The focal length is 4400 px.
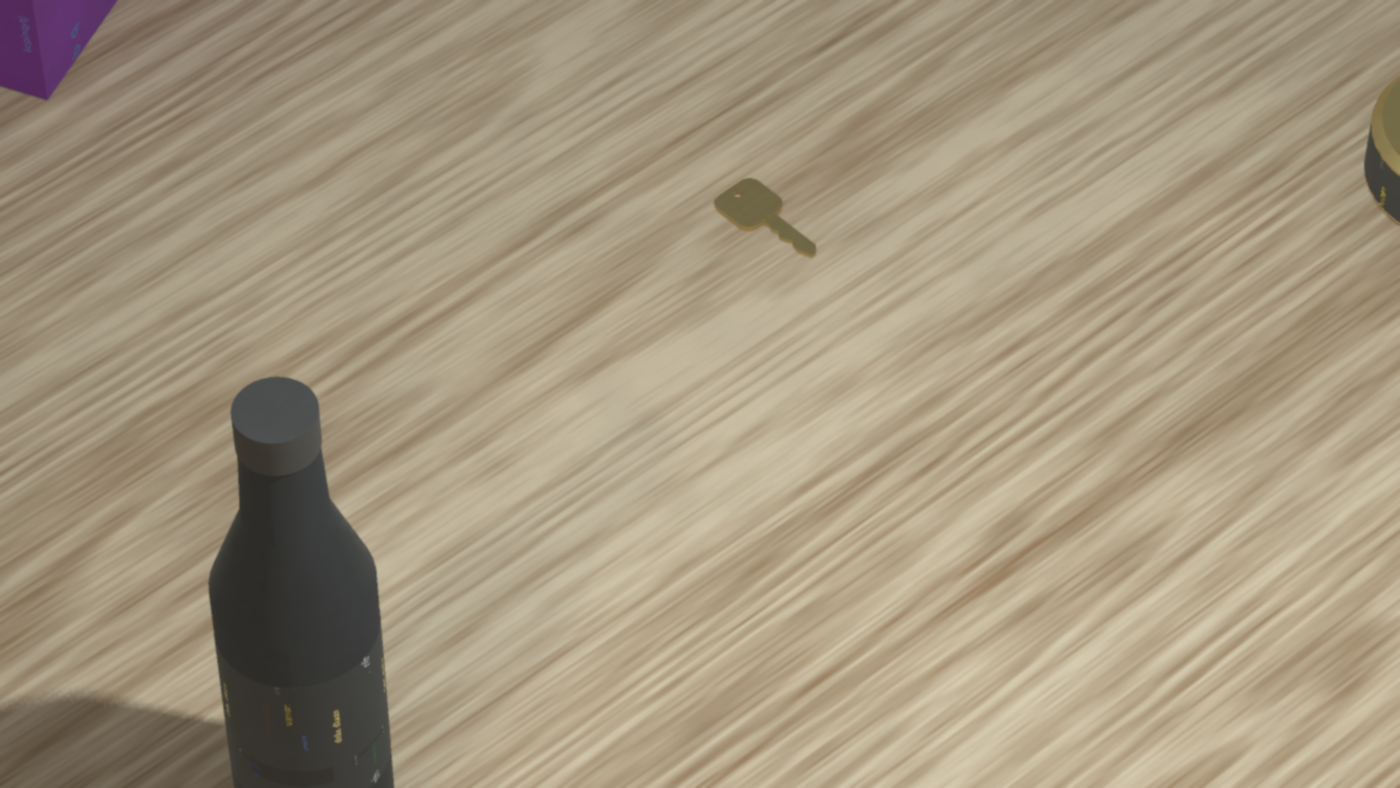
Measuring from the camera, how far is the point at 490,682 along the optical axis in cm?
170.3

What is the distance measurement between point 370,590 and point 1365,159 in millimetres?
543

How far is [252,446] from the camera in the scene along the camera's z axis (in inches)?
58.40

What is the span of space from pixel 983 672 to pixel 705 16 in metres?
0.38

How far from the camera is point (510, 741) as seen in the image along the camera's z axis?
1685 mm

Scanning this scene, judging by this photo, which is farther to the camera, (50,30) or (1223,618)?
(50,30)

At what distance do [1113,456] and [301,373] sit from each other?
1.097 ft

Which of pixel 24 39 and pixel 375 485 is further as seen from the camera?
pixel 24 39

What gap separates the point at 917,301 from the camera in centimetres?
183.6

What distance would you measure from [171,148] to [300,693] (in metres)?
0.40

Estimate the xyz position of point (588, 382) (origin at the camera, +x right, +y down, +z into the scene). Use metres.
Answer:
(-0.046, -0.005, 1.805)

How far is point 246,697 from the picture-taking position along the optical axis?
1570mm

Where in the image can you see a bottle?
(296, 611)

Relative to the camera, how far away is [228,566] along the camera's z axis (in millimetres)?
1538

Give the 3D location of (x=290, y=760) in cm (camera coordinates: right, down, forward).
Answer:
(-14.8, 13.3, 159.0)

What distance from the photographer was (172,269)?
1846mm

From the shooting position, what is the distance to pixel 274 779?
1.60m
